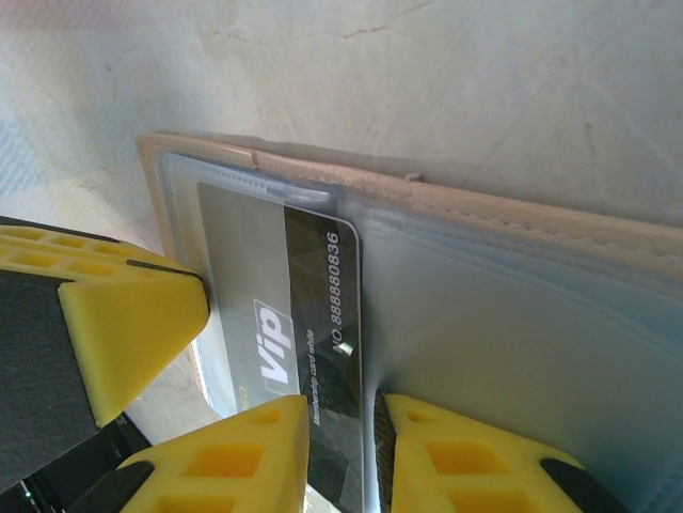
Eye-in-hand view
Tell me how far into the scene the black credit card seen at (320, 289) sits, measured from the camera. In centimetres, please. 9.1cm
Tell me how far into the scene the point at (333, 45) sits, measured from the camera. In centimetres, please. 7.3cm
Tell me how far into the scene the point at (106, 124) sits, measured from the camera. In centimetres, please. 15.2cm
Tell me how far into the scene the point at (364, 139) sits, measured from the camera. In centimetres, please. 7.6cm
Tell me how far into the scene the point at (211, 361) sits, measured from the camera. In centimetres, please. 14.5cm
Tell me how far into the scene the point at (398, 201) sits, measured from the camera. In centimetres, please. 7.6cm
